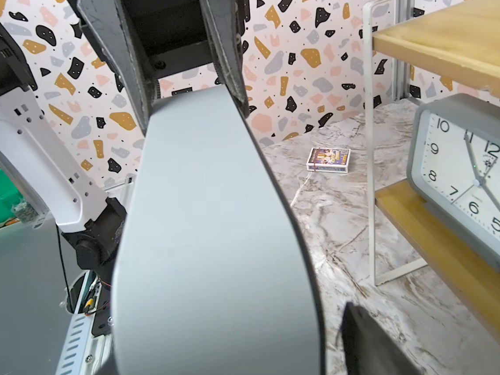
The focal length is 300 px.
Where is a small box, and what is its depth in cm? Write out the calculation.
Position in the image: (328, 159)
Edges: (308, 158), (349, 161)
Apparent size = sqrt((349 - 308)^2 + (161 - 158)^2) = 41 px
Physical size ≈ 8.9 cm
Distance from the camera = focal length * physical size / apparent size = 300 * 8.9 / 41 = 65.1 cm
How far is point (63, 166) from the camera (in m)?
0.413
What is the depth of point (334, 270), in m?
0.463
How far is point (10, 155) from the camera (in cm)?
38.0
